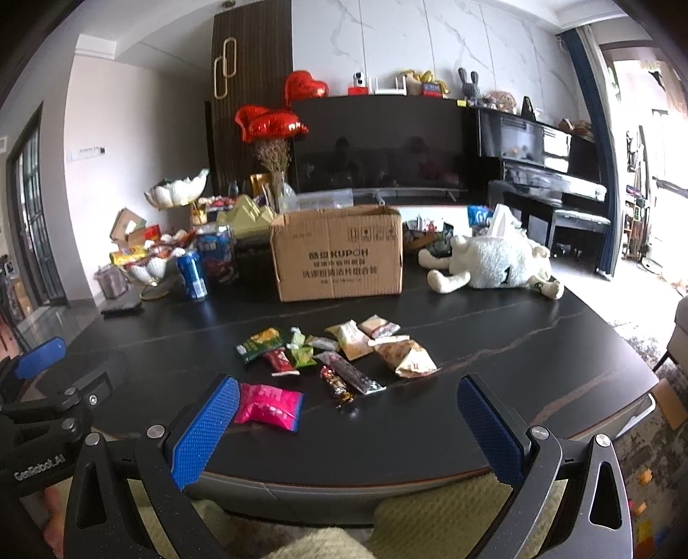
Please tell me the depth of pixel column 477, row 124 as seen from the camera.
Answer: 4.5 feet
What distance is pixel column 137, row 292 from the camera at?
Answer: 2.0 feet
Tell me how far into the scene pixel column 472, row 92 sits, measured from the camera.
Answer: 4.5 feet
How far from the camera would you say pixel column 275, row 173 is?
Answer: 5.4 feet
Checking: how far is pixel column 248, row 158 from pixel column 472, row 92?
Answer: 5.8 feet
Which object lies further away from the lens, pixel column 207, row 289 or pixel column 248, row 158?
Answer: pixel column 248, row 158
